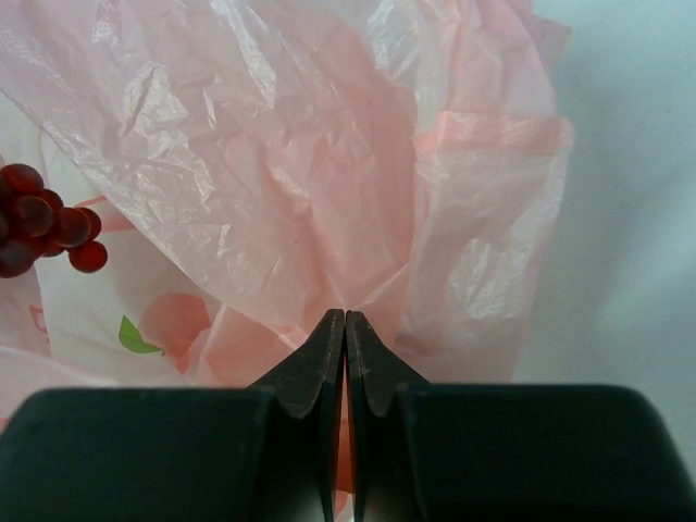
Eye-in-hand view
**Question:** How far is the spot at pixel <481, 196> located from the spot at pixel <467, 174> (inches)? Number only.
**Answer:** 0.3

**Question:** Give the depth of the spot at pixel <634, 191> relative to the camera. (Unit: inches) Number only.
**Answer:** 6.5

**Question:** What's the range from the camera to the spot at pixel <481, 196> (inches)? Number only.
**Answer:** 4.6

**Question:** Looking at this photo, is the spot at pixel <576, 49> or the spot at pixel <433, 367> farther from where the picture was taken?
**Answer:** spot at pixel <576, 49>

